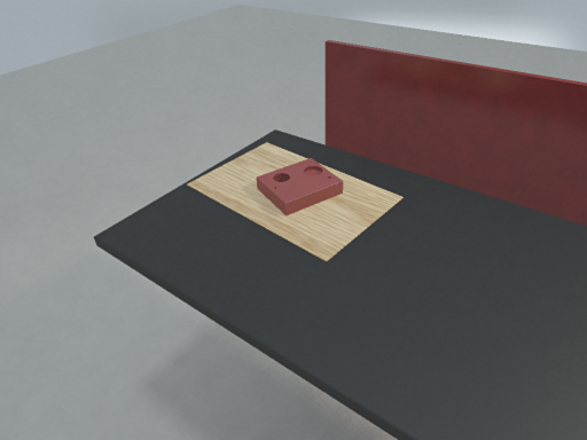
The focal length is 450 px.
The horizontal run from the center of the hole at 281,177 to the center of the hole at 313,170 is 8.0 cm.
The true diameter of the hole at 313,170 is 4.6 cm.
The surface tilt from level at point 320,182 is 2°.
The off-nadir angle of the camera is 53°.
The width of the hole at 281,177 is 4.0 cm.
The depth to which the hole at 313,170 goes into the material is 1.1 cm.
